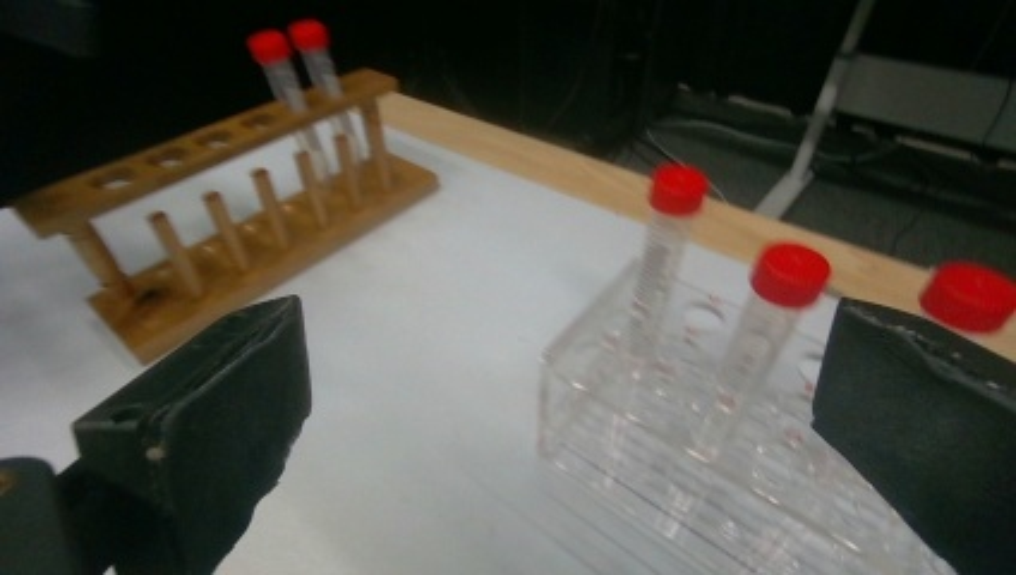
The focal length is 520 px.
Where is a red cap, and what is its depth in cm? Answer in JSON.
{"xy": [791, 269], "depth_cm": 15.5}
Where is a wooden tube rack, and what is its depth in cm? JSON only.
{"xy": [156, 305], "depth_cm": 31.0}
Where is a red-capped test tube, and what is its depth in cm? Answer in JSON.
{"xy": [267, 41], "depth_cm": 31.4}
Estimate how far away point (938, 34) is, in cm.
143.2
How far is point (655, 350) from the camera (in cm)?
21.0
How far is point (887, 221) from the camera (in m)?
1.431
